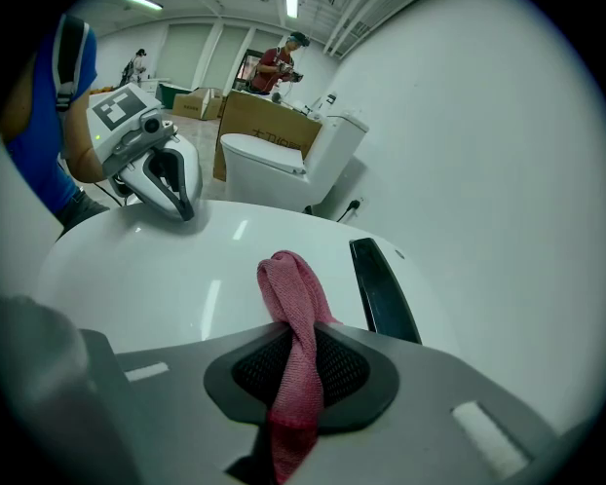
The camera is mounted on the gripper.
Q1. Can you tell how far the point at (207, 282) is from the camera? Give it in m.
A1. 0.120 metres

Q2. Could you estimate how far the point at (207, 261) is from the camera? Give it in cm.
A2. 13.4 centimetres

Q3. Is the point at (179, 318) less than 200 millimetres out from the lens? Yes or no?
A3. yes

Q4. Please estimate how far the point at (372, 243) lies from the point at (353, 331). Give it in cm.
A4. 16.2 centimetres

